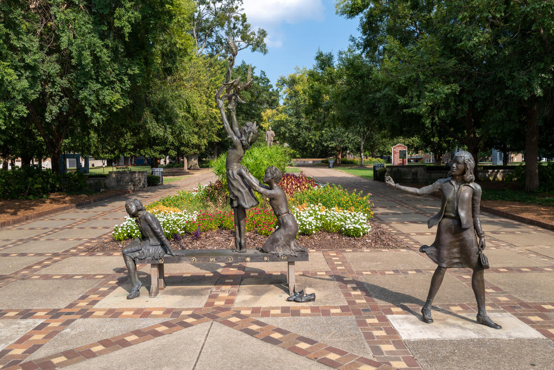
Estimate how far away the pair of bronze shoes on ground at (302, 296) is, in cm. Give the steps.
Endpoints: (286, 298), (315, 298)
True span ≈ 39.5 cm
Apparent span = 315 - 286 = 29 px
Focal length ≈ 380 px
Distance = focal length × true span / apparent span = 380 × 39.5 / 29 = 517.6 cm
